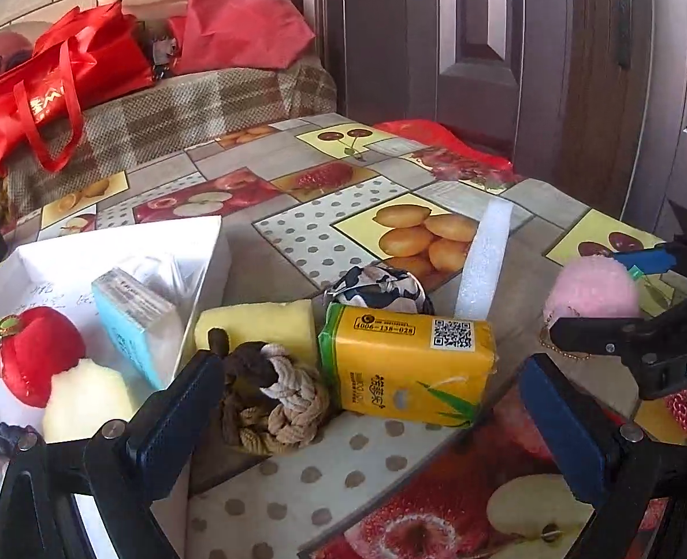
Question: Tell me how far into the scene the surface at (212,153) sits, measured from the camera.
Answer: 50.1 cm.

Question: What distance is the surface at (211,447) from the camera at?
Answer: 15.6 cm.

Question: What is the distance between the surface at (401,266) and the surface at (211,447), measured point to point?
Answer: 18.3 cm.

